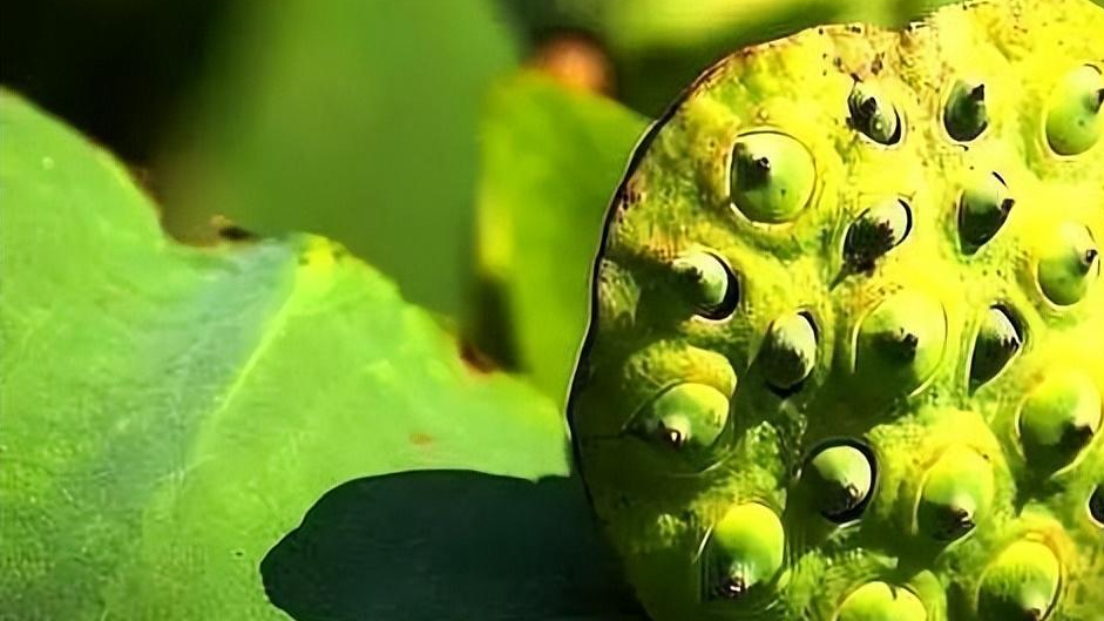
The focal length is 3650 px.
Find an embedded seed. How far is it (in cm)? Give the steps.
Location: (900, 343)
Edges: (872, 391), (927, 295)
Span in the image = sqrt((927 - 872)**2 + (391 - 295)**2) = 111 px
Physical span ~ 1.4 cm
Distance = focal length * physical span / span in the image = 3650 * 1.4 / 111 = 46.0 cm
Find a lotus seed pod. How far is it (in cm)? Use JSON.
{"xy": [912, 352], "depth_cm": 46.0}
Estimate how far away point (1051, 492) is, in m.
0.48
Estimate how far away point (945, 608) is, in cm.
48.1
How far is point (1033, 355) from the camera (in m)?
0.47
